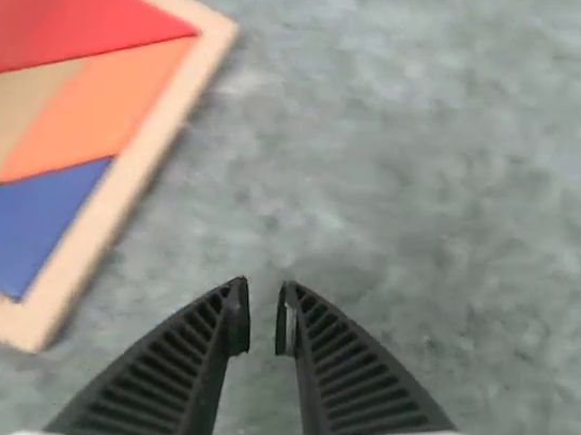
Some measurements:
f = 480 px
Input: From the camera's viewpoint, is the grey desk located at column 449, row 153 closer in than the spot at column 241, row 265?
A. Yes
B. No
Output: B.
